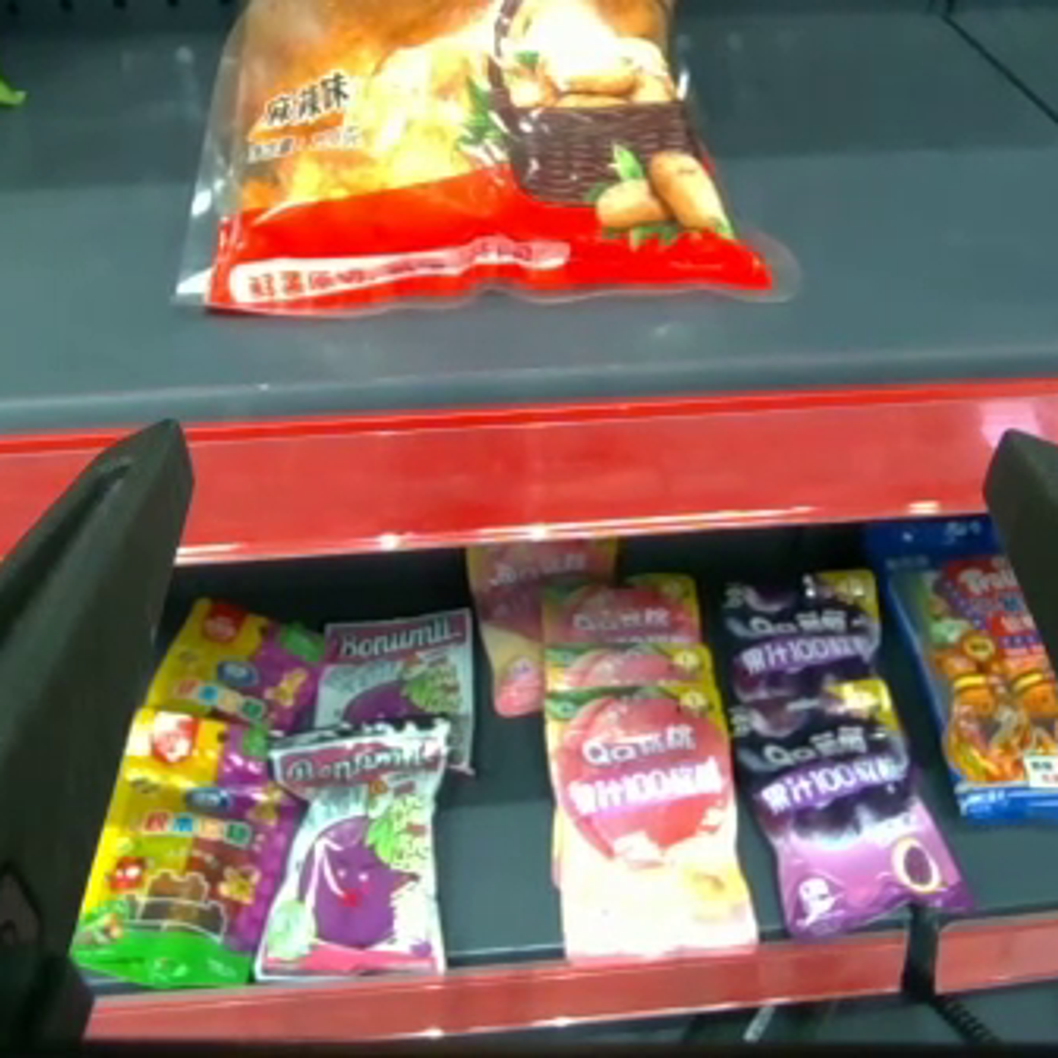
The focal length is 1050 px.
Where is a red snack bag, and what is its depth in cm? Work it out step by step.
Pixel: (451, 146)
Edges: (212, 119), (688, 119)
Span in the image = 688 - 212 = 476 px
True span ≈ 15.2 cm
Distance = focal length × true span / span in the image = 1050 × 15.2 / 476 = 33.5 cm
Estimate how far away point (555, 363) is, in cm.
30.5
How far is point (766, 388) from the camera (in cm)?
30.6
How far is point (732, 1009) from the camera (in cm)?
62.2
